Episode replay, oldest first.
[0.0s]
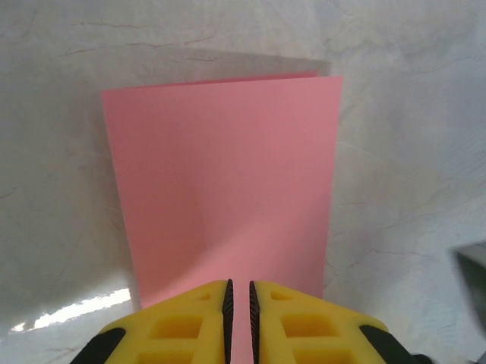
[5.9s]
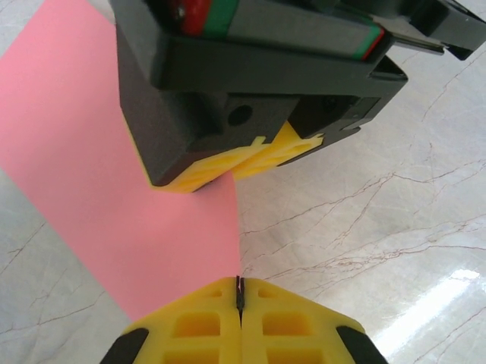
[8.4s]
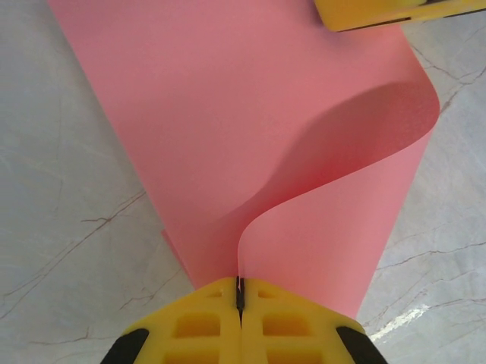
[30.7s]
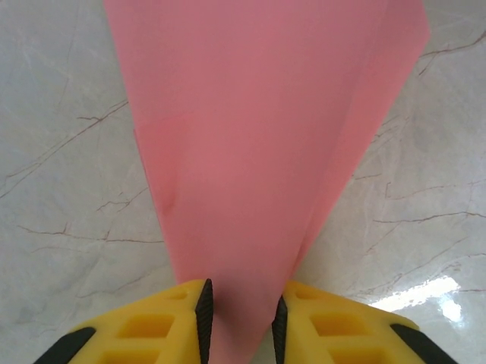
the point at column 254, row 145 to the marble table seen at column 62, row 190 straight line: 6.6 cm
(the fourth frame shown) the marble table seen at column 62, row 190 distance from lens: 9.9 cm
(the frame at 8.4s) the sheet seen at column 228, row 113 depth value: 9.3 cm
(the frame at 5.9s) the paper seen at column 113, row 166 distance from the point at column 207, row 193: 5.4 cm
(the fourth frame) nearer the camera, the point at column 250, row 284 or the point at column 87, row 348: The point at column 87, row 348
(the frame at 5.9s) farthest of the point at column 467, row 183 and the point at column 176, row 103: The point at column 467, row 183
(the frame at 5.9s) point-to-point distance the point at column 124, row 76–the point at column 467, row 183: 15.6 cm
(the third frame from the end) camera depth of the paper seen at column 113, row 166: 16.1 cm
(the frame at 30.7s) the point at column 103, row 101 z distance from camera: 9.8 cm
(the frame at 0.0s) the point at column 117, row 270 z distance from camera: 10.0 cm
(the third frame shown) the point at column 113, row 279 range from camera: 9.5 cm
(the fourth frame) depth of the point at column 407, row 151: 9.3 cm
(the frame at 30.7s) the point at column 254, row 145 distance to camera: 9.4 cm
